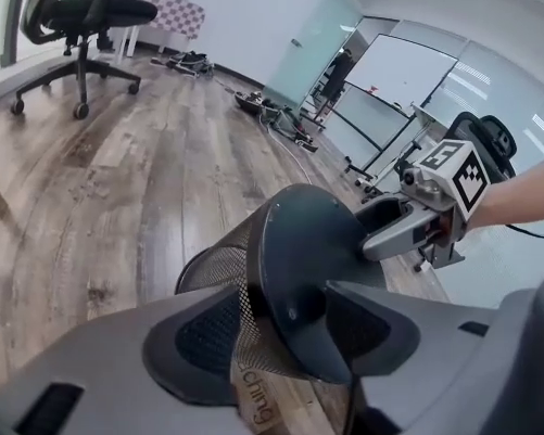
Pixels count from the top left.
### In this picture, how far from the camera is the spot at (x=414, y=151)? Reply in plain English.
Along the camera's viewing axis, the spot at (x=414, y=151) is 106.4 cm out.

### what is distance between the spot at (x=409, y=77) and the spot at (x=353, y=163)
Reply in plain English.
The distance from the spot at (x=409, y=77) to the spot at (x=353, y=163) is 123.4 cm.

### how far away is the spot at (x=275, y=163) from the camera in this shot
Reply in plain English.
Along the camera's viewing axis, the spot at (x=275, y=163) is 85.0 cm out.

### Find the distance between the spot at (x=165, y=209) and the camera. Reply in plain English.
The spot at (x=165, y=209) has a depth from the camera of 38.5 cm.

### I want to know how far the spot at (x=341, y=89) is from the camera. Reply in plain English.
Looking through the camera, the spot at (x=341, y=89) is about 201.7 cm away.

